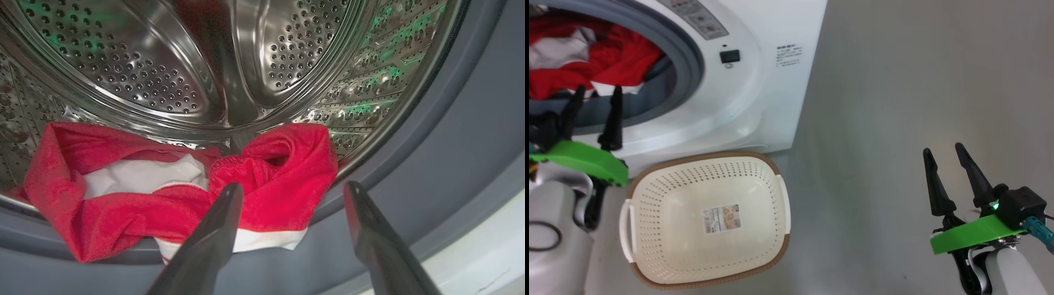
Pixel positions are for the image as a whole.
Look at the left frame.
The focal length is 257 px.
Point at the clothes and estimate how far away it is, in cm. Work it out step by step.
Pixel: (114, 217)
Endpoints: (27, 192), (325, 193)
Size in the image = √((325 − 27)² + (193 − 192)²) = 298 px
Real size ≈ 20.6 cm
Depth = focal length × real size ÷ size in the image = 257 × 20.6 ÷ 298 = 17.8 cm
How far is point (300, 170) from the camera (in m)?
0.189
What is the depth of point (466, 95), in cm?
13.1
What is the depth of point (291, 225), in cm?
18.9
